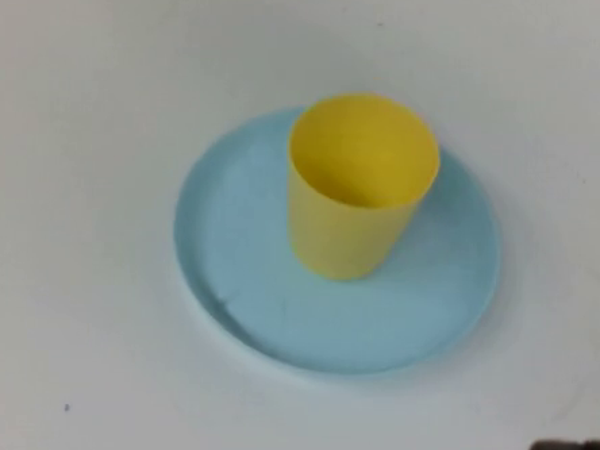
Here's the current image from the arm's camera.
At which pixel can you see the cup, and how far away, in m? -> [353, 218], 0.388 metres
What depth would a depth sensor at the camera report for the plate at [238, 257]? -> Approximately 0.454 metres.
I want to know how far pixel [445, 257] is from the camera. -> The camera is 0.466 metres from pixel [445, 257].
